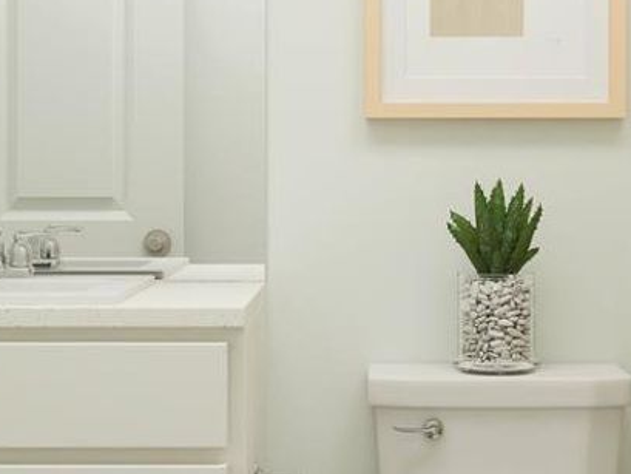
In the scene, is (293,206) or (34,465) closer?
(34,465)

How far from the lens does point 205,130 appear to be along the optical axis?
2.12 meters

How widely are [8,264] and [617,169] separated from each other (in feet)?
3.38

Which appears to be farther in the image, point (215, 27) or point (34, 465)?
point (215, 27)

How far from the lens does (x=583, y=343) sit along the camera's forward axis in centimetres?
210

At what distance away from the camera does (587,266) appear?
82.5 inches

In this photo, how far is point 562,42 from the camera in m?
2.06

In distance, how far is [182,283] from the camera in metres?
2.09

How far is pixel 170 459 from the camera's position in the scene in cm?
170

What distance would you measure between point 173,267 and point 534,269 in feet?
1.99

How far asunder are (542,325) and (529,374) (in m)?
0.17

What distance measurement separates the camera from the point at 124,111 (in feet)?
6.96

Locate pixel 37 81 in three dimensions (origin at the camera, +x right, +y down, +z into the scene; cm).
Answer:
(-47, -26, 213)

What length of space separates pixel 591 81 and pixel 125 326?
2.91ft

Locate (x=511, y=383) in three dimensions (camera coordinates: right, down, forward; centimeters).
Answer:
(30, 22, 190)

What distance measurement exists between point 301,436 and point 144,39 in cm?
72

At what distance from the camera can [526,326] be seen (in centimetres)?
196

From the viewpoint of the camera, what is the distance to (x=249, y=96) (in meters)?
2.11

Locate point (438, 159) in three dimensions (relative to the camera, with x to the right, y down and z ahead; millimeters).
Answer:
(207, -130, 2094)

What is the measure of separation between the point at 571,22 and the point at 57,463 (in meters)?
1.07
